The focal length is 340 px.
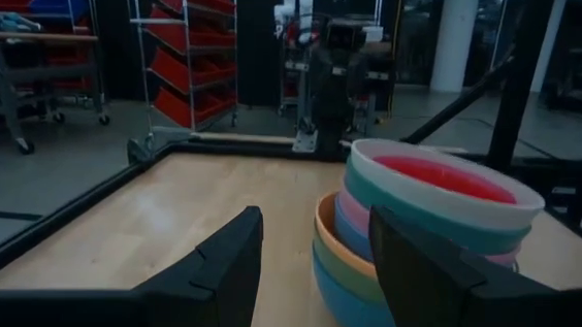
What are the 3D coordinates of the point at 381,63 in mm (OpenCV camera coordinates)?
(150, -167, 556)

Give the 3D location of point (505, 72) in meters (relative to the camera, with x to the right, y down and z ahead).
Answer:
(0.422, -0.179, 0.654)

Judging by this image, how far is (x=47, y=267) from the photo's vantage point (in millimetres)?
378

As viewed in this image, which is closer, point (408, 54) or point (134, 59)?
point (134, 59)

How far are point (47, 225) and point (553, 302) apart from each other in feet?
1.767

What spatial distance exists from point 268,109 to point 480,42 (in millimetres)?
3614

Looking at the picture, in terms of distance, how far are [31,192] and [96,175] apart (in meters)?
0.395

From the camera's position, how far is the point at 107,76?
4623 mm

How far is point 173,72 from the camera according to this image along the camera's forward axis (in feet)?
9.234

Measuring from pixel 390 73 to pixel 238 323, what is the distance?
0.550 meters

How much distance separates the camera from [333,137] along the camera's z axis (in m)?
0.739

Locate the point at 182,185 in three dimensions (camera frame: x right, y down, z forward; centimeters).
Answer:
(-19.9, 4.0, 61.0)

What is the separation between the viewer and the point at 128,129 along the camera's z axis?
3598 mm

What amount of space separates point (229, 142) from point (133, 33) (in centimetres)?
444.2

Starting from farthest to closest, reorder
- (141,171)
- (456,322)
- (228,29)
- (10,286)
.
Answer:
(228,29)
(141,171)
(10,286)
(456,322)

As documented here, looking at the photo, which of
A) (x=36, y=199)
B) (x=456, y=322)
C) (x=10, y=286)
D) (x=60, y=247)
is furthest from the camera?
(x=36, y=199)

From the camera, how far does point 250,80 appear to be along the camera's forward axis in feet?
14.957

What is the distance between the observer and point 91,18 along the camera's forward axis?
14.421ft

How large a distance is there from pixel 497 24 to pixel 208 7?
15.280 feet

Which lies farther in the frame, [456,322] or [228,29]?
[228,29]

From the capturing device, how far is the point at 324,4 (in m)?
4.208

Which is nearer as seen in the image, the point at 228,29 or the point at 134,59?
the point at 228,29

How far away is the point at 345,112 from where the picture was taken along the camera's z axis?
712 millimetres
